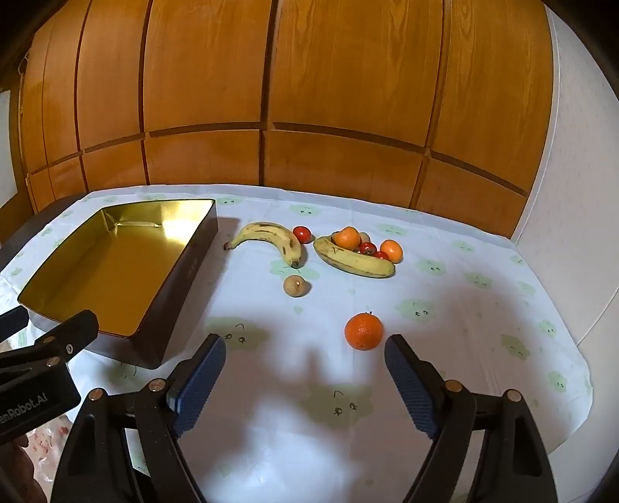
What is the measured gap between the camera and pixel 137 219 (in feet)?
1.222

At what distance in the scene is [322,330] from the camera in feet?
0.847

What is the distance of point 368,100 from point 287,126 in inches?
7.65

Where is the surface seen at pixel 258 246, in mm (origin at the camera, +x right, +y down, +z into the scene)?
(-72, -37, 367)

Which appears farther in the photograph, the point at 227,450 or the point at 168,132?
the point at 168,132

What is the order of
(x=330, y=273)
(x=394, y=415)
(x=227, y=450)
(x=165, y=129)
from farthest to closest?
1. (x=165, y=129)
2. (x=330, y=273)
3. (x=394, y=415)
4. (x=227, y=450)

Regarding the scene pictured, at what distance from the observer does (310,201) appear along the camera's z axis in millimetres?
513

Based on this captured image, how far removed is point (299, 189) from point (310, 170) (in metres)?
0.060

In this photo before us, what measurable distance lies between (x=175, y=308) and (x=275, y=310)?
116mm

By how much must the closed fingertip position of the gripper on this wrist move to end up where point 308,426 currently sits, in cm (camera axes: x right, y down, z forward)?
(0.2, 9.7, 4.2)

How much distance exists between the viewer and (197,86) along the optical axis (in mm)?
408

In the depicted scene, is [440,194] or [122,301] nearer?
[122,301]

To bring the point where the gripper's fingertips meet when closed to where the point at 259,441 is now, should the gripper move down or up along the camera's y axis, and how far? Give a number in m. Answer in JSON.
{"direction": "down", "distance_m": 0.104}

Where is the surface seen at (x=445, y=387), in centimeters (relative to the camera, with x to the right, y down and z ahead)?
(5.1, 4.2, 6.8)

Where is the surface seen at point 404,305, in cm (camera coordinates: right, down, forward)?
(13.4, 4.8, 30.0)

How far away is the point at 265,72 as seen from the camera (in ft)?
1.284

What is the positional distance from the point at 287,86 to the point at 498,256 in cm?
64.1

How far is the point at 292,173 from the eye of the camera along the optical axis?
546 mm

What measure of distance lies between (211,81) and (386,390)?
67.2cm

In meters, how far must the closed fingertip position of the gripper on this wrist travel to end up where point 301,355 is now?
0.112

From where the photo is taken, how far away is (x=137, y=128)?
47.3 cm

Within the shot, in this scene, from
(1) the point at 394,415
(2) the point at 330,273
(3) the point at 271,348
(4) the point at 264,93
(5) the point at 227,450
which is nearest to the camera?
(5) the point at 227,450

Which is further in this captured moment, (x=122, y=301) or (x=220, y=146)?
(x=220, y=146)

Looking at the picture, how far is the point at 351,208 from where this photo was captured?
50.4 centimetres

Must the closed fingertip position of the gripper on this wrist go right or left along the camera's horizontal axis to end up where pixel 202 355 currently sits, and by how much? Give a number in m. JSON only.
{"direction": "left", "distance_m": 0.046}

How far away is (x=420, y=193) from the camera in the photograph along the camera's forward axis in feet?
1.735

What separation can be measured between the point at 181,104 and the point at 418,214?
66.6 centimetres
